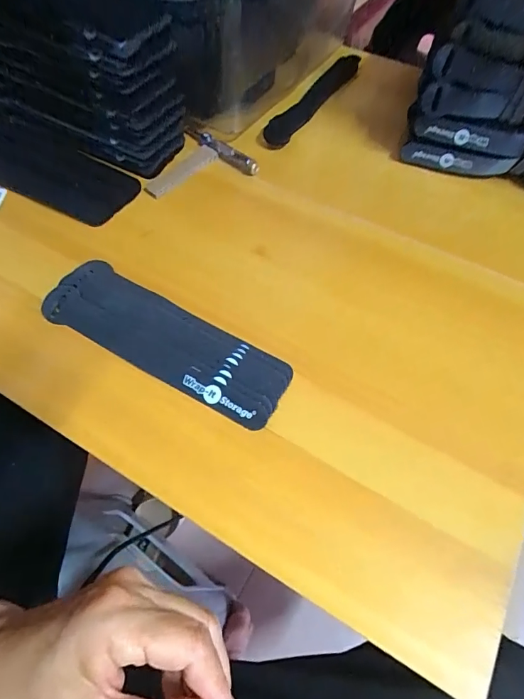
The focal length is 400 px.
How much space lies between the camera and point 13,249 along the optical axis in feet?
1.184

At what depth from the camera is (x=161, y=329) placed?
31.3cm

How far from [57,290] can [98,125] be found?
199 mm

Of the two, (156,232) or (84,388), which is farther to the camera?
(156,232)

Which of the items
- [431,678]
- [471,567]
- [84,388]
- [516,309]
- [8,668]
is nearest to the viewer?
[8,668]

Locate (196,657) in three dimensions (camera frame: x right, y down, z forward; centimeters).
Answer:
(-2.9, 13.8, 18.0)

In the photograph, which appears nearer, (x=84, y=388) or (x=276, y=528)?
(x=276, y=528)

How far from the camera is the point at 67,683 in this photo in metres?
0.170

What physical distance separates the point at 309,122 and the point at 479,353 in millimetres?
317

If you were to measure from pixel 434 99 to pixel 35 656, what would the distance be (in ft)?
1.643

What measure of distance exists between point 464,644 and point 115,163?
49.1 cm

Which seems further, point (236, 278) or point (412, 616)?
point (236, 278)

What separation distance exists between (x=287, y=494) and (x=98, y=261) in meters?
0.247

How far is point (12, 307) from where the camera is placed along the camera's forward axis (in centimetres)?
32.9

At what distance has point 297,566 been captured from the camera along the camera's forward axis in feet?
0.790

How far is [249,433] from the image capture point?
275mm

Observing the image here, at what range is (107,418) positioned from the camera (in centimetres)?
28.3

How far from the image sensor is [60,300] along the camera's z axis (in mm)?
324

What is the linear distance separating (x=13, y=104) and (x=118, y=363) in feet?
1.088

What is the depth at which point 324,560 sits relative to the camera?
24.2cm

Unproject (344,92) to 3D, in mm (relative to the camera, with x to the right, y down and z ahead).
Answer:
(105, -330, 515)

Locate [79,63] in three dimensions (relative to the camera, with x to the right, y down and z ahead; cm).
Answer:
(-16.4, -25.8, 36.2)

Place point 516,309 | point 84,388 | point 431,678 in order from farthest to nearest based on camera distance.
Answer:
point 516,309
point 84,388
point 431,678
